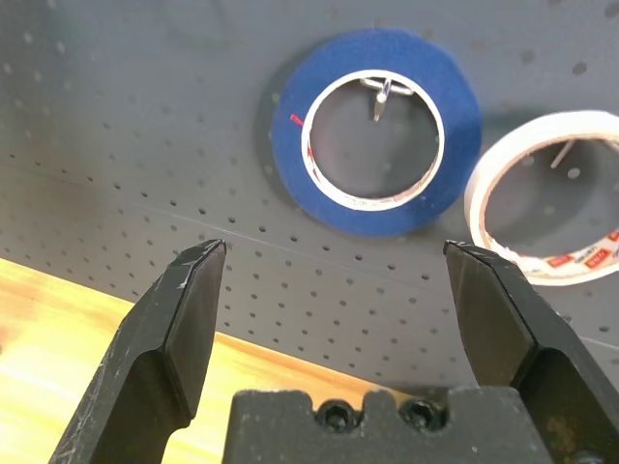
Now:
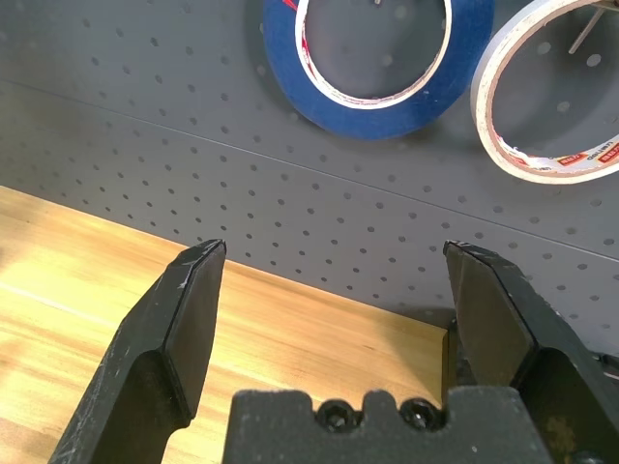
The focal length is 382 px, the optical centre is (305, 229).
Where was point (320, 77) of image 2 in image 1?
[324, 180]
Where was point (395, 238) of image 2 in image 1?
[396, 320]
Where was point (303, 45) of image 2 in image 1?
[308, 154]
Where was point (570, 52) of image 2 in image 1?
[552, 166]
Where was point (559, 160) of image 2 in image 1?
[548, 261]
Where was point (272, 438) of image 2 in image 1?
on the gripper
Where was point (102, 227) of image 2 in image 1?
[105, 303]
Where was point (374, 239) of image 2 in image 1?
[376, 321]
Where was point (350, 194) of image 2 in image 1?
[352, 280]
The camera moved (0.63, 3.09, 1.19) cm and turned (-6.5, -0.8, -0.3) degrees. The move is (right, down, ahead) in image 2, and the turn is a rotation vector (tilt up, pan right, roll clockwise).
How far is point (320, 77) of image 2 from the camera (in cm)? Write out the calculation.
Match in image 1: (324, 180)
Lens distortion: small
Without the rotation = (324, 180) rotated by (6.5, 0.8, 0.3) degrees = (330, 135)
Parallax in y = 135 - 77 = 58 px
Pixels from centre = 135 - 229 = -94 px
Depth = (focal length * move down - pixels from centre * move ahead) / parallax = (382 * 3.09 - (-94) * 1.19) / 58 = (1180.38 - (-111.86)) / 58 = 1292.24 / 58 = 22.3 cm
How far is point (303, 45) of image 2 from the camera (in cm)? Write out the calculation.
Match in image 1: (308, 154)
Lens distortion: small
Without the rotation = (308, 154) rotated by (6.5, 0.8, 0.3) degrees = (314, 108)
Parallax in y = 108 - 45 = 63 px
Pixels from centre = 108 - 229 = -121 px
Depth = (focal length * move down - pixels from centre * move ahead) / parallax = (382 * 3.09 - (-121) * 1.19) / 63 = (1180.38 - (-143.99)) / 63 = 1324.37 / 63 = 21.0 cm
